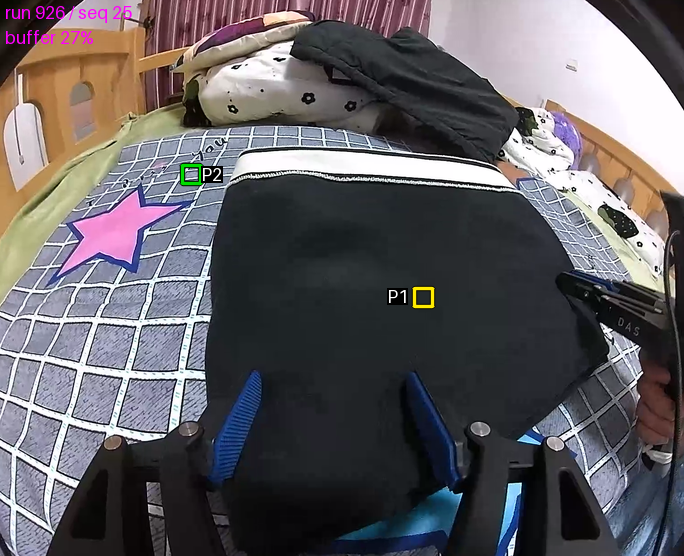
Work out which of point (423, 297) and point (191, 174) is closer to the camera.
Point (423, 297), it seems.
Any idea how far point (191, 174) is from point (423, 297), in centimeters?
33.8 cm
